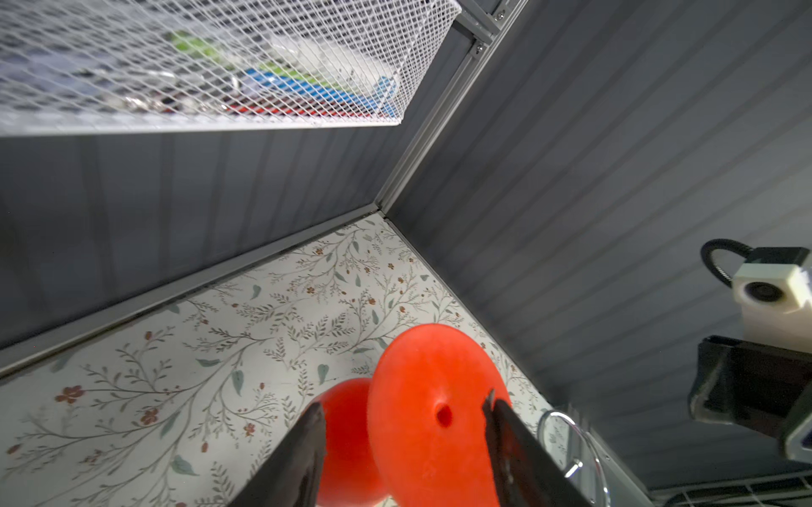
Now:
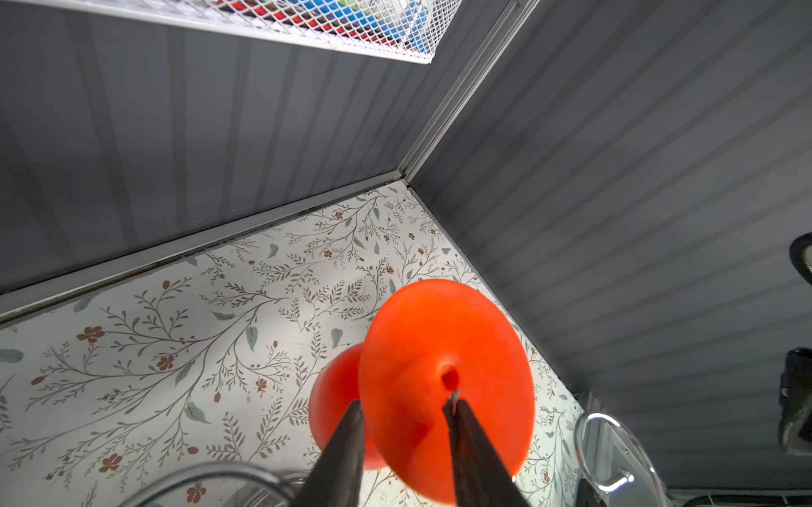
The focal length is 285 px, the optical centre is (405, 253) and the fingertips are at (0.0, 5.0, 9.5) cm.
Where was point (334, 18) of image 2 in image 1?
[315, 102]
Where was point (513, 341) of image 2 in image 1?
[493, 372]
